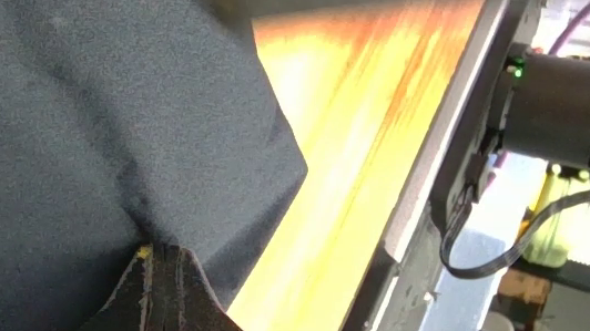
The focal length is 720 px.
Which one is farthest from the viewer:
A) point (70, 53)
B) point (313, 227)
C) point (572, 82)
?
point (572, 82)

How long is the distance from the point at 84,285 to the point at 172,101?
1.54 inches

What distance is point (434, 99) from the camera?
366 mm

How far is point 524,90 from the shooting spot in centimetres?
45.5

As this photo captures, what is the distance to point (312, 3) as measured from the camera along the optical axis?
0.067m

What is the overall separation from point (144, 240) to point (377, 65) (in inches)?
5.79

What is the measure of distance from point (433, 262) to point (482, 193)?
0.079 meters

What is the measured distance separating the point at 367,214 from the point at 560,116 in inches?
7.40

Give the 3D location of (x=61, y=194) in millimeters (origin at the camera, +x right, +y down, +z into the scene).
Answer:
(-39, 5, 115)

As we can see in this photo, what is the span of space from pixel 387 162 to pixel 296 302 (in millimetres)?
87

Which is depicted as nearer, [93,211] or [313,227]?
[93,211]

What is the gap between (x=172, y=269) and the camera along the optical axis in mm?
126

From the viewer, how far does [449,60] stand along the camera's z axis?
37.3 cm

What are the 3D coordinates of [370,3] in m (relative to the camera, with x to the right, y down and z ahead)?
(0.007, -0.015, 0.069)

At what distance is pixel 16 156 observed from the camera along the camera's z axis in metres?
0.103

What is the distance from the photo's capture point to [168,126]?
5.48 inches

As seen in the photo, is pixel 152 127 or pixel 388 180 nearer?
pixel 152 127

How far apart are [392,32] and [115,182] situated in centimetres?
16.8

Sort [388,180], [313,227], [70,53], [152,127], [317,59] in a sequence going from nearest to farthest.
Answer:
[70,53], [152,127], [317,59], [313,227], [388,180]

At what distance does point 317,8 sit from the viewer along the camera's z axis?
2.65 inches

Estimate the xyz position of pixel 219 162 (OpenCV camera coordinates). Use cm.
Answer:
(-1.8, -0.1, 16.3)

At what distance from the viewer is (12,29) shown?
0.315 ft
